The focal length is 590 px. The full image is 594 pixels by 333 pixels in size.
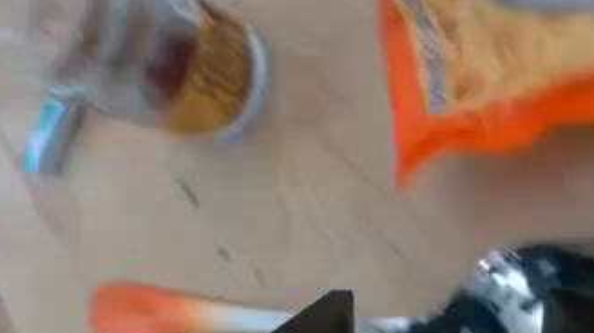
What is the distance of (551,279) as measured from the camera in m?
0.110

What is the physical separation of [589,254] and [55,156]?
0.204 m

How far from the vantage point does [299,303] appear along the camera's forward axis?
15.9 cm

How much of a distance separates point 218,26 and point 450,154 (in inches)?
3.00

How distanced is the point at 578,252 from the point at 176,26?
11.3 centimetres

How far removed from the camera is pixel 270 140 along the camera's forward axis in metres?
0.176

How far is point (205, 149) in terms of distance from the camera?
0.193m

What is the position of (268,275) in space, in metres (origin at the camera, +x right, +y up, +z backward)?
(-0.007, -0.031, -0.167)

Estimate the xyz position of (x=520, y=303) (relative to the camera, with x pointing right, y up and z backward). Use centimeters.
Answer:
(4.6, -2.8, -11.4)

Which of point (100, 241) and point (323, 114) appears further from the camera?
point (100, 241)

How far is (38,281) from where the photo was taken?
9.42 inches

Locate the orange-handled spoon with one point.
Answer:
(535, 326)

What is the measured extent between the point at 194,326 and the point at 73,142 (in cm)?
9.8

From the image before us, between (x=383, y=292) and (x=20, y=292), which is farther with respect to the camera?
(x=20, y=292)

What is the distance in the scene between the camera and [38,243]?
0.243 metres

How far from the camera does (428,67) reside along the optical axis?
12.5 centimetres

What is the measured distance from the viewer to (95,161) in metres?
0.229
